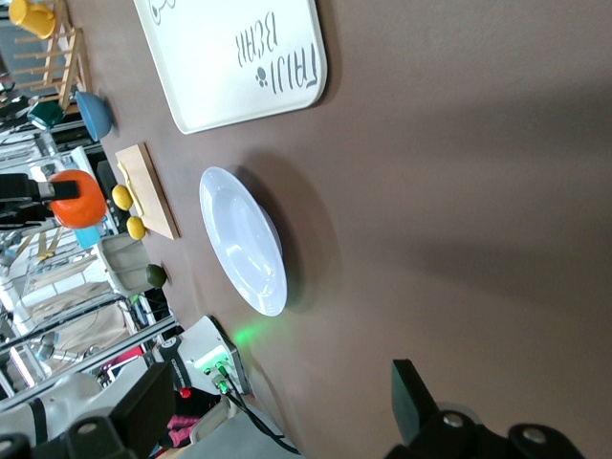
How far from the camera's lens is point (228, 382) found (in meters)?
0.896

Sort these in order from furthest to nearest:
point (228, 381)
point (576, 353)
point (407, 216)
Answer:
point (228, 381) → point (407, 216) → point (576, 353)

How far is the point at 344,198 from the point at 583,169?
191 millimetres

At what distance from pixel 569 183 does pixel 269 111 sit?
0.902 ft

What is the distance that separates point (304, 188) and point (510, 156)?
0.713 ft

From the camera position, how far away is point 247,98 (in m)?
0.409

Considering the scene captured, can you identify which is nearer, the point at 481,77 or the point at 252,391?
the point at 481,77

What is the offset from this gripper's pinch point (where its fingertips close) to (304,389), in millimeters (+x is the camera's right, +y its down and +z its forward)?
(4, 206, 454)

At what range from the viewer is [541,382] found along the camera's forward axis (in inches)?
9.81

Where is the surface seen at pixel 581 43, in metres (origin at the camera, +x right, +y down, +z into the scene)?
(0.124, -0.085, 0.167)

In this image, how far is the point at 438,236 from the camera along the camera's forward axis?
274 millimetres

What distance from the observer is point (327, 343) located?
484 millimetres

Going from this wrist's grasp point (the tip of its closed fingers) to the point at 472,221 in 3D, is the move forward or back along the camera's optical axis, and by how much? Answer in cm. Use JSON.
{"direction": "forward", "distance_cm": 8.2}

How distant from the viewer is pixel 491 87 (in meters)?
0.205

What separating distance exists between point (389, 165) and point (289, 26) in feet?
0.490

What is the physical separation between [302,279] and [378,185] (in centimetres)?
20.7

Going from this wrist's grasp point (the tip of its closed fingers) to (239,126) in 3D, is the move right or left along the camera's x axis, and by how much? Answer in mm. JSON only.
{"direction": "left", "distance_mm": 74}

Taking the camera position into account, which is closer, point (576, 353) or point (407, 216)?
point (576, 353)

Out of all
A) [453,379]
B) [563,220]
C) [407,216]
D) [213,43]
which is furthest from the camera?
[213,43]

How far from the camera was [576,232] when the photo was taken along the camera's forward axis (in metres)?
0.198

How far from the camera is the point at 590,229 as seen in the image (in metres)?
0.192

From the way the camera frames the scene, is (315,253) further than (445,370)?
Yes

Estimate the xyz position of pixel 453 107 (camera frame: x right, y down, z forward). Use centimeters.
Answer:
(9.0, -7.6, 22.7)

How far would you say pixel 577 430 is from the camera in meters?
0.242

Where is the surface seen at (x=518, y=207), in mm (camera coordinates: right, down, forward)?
(125, -14, 218)

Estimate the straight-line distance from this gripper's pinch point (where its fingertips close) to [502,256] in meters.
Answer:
0.161

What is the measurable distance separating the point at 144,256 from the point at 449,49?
7.597ft
